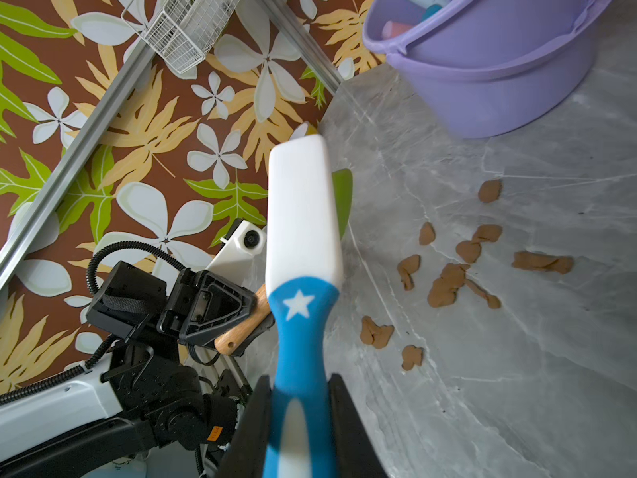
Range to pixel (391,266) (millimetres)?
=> ~376 mm.
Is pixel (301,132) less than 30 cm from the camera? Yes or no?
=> No.
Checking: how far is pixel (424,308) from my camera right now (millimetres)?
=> ~321 mm.
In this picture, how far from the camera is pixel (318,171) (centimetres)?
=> ~13.7 cm.
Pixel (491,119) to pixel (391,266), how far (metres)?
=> ~0.199 m.
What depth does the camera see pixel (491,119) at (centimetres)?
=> ~33.2 cm.
